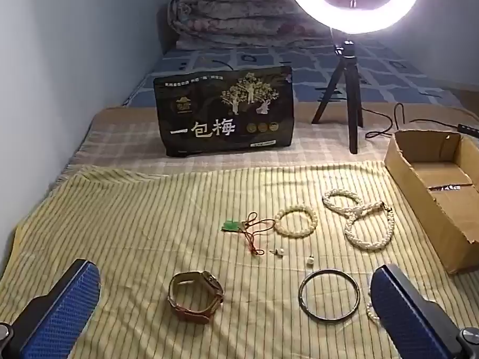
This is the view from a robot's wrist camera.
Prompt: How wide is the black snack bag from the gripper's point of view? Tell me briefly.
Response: Looks like 141 millimetres.

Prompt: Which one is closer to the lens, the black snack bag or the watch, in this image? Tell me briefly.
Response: The watch, it seems.

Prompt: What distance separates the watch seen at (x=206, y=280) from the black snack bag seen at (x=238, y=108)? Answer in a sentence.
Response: It's about 312 millimetres.

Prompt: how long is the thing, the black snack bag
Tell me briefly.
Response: Best guess, 232 millimetres.

